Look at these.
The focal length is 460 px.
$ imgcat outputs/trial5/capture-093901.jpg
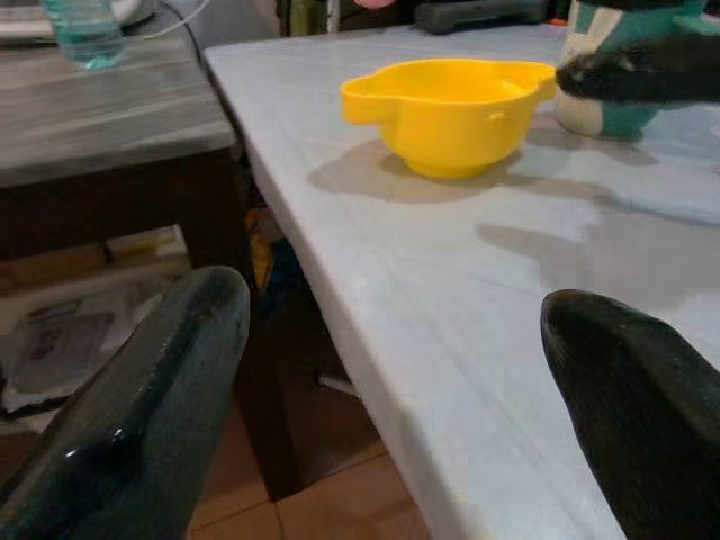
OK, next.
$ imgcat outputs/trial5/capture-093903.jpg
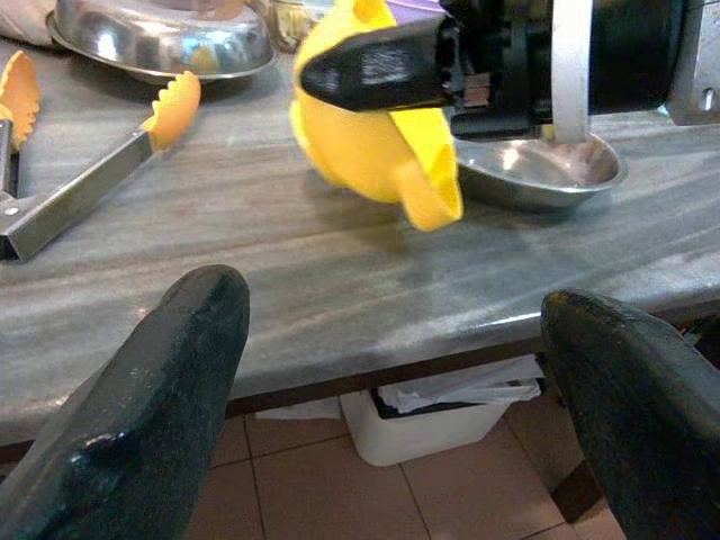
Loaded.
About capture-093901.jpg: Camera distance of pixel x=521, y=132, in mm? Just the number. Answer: 279
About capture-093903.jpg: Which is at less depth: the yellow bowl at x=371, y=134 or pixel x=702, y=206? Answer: yellow bowl at x=371, y=134
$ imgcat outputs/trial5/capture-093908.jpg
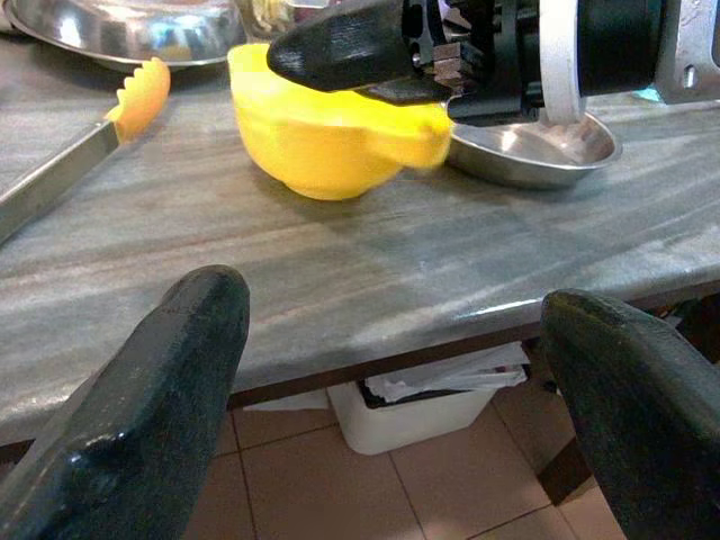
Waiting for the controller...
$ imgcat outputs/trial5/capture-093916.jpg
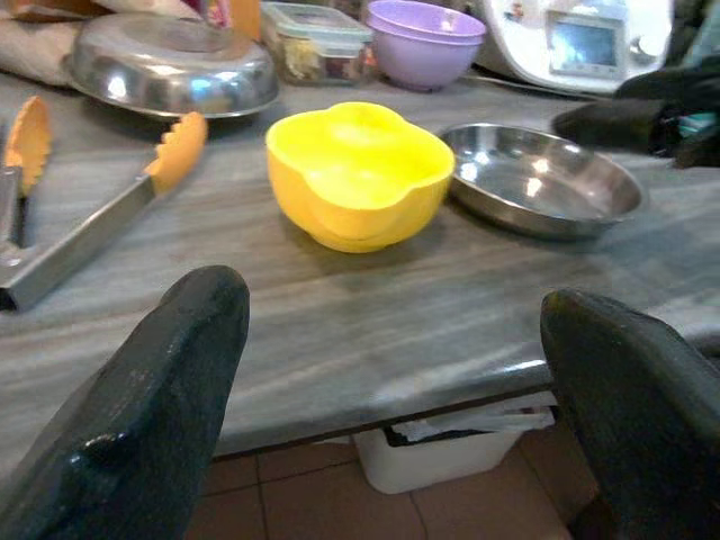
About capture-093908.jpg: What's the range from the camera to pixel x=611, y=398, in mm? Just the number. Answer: 74
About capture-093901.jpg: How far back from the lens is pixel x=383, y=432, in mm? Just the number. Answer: 191
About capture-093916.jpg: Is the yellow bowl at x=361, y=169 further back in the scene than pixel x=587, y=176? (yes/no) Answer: no
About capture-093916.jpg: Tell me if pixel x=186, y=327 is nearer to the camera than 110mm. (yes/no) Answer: yes
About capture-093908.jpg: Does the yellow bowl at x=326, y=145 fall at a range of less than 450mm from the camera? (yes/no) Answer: yes
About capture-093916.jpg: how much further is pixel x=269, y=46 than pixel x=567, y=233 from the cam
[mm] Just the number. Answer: 198
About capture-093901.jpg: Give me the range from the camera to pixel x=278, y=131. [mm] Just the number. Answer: 385
